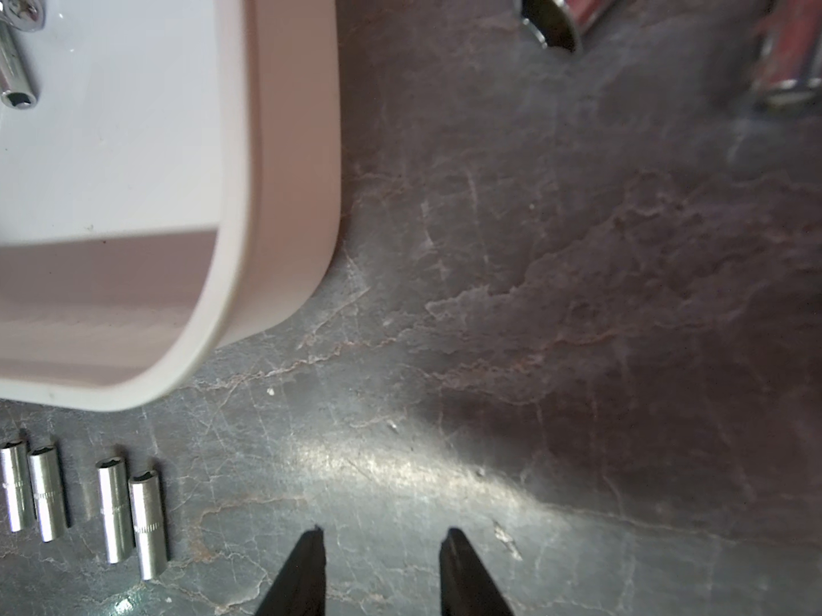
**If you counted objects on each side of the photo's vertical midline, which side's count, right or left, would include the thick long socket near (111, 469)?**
left

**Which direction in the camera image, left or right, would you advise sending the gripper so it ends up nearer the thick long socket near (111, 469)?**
left

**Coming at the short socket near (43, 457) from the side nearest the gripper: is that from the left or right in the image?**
right

